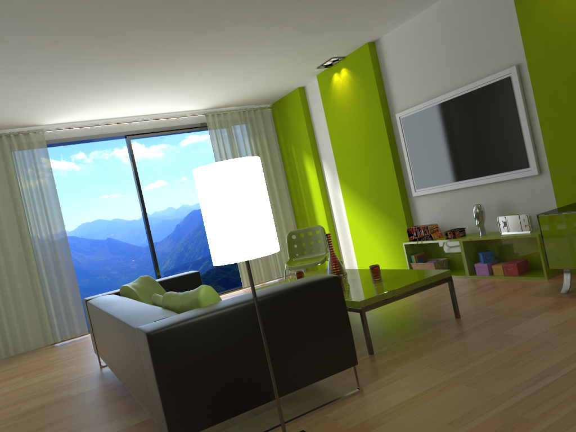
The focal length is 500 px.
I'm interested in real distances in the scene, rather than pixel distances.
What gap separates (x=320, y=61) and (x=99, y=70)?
8.36 feet

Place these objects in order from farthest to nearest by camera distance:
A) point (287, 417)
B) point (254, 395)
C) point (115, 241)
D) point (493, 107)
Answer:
point (115, 241)
point (493, 107)
point (287, 417)
point (254, 395)

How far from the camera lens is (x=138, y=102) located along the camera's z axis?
6004 mm

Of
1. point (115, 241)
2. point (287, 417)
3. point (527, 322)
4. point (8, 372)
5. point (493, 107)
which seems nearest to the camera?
point (287, 417)

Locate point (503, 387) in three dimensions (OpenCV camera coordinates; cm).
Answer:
(98, 79, 228)

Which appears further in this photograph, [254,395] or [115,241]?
[115,241]

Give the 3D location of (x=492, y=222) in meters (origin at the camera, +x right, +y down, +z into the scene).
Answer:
(1.94, 0.06, 4.72)

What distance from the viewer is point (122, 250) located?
492 inches

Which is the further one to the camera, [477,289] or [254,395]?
[477,289]

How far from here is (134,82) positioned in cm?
523

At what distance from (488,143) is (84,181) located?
10.3m

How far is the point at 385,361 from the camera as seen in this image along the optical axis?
295 cm

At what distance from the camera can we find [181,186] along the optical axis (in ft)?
42.8

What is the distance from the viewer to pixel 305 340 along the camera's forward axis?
7.97 ft

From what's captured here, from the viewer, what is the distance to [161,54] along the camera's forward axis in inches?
180

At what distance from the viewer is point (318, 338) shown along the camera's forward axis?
2.47 metres

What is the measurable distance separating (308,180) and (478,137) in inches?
118

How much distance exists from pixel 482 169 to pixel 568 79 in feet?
3.69

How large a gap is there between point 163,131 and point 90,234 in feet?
20.6

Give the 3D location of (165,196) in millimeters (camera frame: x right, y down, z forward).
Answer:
(-3178, -519, 12958)

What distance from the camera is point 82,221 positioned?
39.8 feet

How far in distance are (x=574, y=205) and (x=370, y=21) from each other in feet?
8.39
